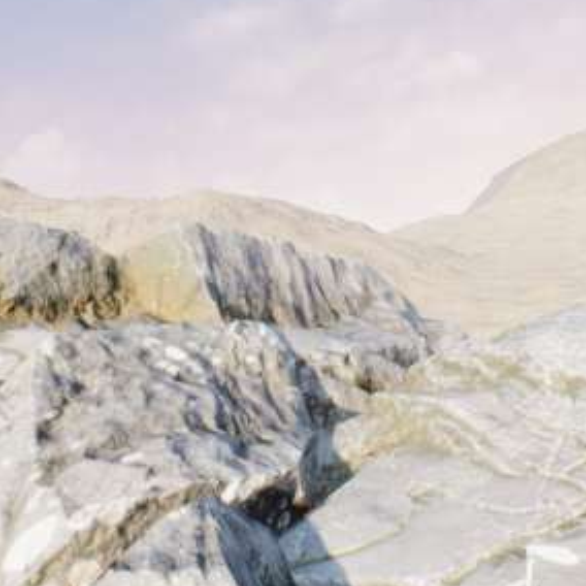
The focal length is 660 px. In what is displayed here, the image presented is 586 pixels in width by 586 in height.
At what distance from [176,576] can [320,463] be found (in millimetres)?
8295

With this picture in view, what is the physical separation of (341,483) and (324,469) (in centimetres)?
72

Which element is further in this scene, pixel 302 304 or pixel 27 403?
pixel 302 304

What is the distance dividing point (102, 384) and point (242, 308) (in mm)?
9341

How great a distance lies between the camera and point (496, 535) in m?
9.11

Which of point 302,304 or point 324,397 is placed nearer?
point 324,397

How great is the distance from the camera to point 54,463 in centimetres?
1058

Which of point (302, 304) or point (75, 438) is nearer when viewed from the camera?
point (75, 438)

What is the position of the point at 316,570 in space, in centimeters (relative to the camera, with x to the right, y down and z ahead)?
(37, 371, 1004)

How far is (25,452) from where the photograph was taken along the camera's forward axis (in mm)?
10677

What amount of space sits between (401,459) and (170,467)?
543 cm

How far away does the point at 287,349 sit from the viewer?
17441 mm

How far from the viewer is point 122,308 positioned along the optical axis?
22395 mm

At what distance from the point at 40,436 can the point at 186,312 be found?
35.4 feet

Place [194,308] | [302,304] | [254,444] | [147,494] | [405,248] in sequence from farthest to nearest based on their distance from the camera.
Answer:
[405,248]
[302,304]
[194,308]
[254,444]
[147,494]

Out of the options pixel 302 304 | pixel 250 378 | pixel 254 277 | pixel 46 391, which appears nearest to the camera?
pixel 46 391

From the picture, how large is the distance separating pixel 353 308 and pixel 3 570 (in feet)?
64.5

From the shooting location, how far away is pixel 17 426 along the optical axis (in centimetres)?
1121

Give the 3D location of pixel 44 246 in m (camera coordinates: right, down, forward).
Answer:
(-7.78, -1.61, 21.34)

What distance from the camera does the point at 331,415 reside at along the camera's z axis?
17788mm

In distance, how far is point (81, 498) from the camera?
948 cm

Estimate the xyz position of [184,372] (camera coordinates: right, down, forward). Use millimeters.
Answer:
(-2189, 1504, 14286)

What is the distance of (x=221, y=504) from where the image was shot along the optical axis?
9988mm
